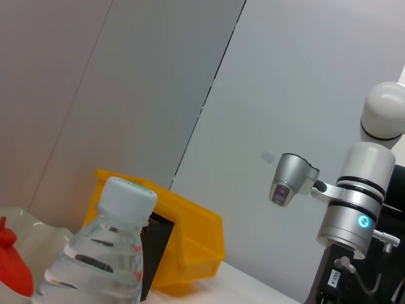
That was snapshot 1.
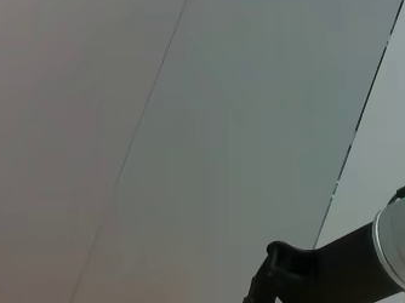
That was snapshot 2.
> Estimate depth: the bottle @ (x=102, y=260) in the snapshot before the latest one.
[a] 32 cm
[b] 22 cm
[b]
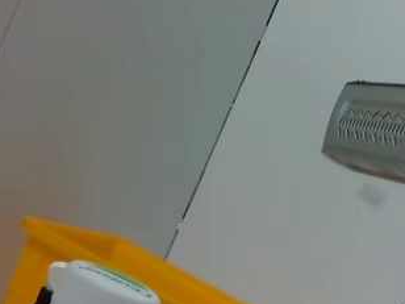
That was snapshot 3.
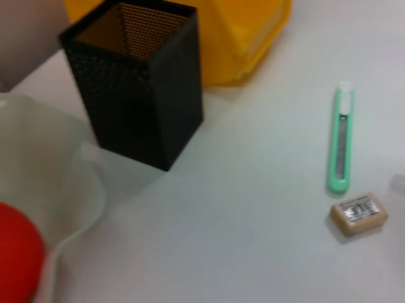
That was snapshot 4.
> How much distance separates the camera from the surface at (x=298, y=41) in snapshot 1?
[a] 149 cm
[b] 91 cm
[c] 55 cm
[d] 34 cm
[b]
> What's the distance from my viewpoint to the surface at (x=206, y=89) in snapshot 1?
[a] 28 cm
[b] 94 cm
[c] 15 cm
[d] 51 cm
[b]
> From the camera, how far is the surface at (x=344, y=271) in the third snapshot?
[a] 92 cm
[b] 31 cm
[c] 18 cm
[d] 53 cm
[a]
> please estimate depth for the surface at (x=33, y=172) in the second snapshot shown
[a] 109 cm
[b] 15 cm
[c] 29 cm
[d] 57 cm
[d]
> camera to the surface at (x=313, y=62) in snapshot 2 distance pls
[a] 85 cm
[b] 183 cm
[a]
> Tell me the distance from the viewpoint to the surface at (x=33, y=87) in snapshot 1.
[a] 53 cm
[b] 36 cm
[a]
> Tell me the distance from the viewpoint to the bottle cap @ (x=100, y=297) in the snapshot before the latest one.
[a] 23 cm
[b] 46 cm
[a]
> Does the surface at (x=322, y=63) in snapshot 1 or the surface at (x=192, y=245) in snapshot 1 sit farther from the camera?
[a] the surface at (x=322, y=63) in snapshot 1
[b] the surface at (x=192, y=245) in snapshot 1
[a]
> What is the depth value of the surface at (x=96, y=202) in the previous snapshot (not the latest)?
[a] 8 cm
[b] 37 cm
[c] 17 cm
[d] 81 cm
[d]
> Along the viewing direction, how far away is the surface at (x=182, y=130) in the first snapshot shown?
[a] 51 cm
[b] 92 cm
[b]
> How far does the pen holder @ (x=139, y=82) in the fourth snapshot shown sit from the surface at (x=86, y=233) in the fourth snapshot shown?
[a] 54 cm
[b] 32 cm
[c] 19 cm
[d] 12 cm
[d]
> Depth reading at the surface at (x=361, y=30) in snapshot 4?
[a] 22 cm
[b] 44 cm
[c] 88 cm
[b]
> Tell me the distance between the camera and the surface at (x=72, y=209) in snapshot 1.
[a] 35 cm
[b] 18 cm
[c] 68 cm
[c]
